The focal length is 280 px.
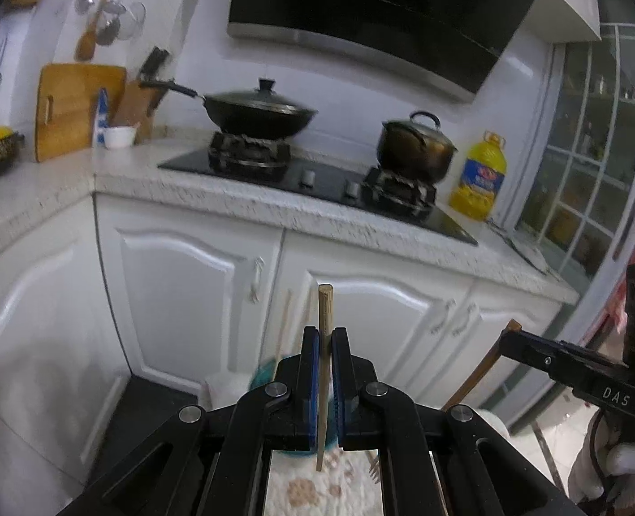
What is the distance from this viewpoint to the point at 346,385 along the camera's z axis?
0.08 m

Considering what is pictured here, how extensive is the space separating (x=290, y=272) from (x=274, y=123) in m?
0.37

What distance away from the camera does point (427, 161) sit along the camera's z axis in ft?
2.12

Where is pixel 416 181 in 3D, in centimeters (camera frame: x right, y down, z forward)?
(26.2, -20.4, 68.0)

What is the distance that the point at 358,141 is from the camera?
0.95m

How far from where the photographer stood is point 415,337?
0.65 m

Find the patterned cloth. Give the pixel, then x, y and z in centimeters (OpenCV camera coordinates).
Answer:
[308,492], at (-1.5, 31.8, 27.5)

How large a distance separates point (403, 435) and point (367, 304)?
54.8cm

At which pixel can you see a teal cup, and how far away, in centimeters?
(265, 372), 29.8 centimeters

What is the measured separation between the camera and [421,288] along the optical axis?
22.64 inches

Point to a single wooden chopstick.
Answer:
[323,372]

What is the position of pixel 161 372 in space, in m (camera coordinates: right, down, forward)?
(-0.509, 0.364, 0.740)

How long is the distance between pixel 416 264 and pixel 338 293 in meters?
0.17

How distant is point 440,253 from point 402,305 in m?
0.16

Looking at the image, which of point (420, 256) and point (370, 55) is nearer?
point (420, 256)

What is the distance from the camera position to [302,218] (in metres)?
0.47

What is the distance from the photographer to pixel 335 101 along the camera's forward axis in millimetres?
881

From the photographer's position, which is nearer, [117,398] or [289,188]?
[289,188]

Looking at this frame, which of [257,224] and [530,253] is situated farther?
[530,253]

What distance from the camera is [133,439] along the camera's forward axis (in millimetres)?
576
